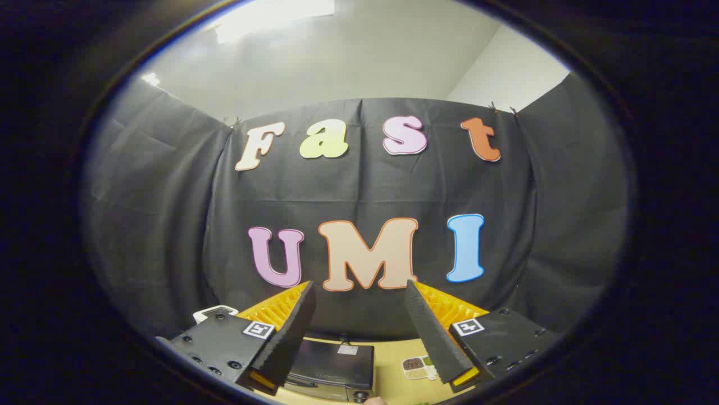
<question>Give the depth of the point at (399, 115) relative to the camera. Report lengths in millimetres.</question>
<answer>Around 746 mm.</answer>
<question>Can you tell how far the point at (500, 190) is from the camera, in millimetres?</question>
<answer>Around 643 mm.</answer>
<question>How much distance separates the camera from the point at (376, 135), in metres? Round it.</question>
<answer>Around 0.73 m.</answer>
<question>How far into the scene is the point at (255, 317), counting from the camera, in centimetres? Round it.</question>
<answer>Around 7 cm.</answer>
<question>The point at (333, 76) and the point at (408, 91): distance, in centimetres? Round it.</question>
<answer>Around 82 cm.</answer>
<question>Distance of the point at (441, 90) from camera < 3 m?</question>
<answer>Yes.</answer>
